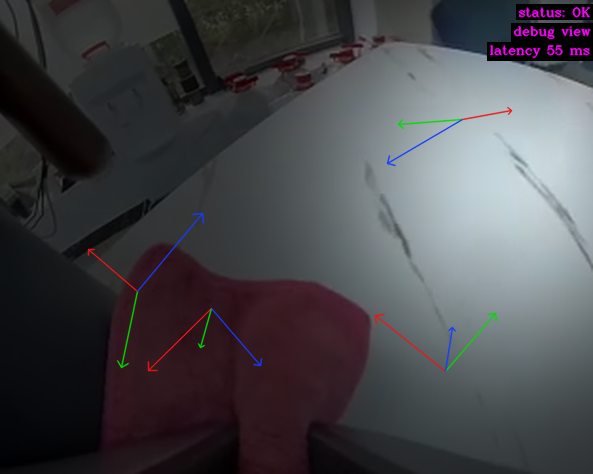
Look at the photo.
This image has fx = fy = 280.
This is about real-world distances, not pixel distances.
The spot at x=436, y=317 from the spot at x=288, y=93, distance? Around 120.1 centimeters
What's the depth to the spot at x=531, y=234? Around 15.7 centimeters
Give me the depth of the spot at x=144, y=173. Around 123.0 centimeters
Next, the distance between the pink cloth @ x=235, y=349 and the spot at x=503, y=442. Around 12.5 centimeters
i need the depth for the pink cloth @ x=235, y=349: Around 10.4 centimeters
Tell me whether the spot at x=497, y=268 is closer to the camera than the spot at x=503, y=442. Nope
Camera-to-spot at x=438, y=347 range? Around 12.7 centimeters
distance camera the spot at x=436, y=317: Around 13.7 centimeters
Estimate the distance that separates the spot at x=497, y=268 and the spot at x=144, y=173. Around 139.3 centimeters
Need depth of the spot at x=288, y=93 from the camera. Around 115.1 centimeters
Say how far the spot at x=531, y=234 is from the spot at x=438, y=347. Around 10.3 centimeters
